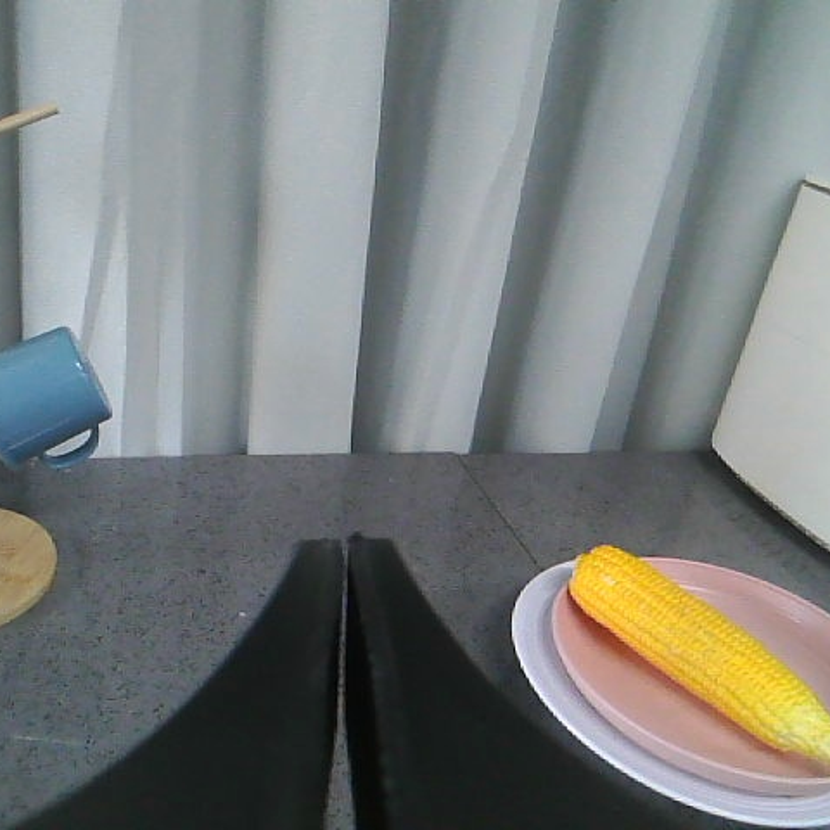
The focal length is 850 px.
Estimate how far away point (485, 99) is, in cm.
65.8
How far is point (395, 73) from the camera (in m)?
0.658
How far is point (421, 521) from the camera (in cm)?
69.4
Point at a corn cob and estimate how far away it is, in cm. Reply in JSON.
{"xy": [702, 649], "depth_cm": 50.2}
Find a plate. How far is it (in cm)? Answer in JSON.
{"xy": [642, 689], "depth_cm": 51.8}
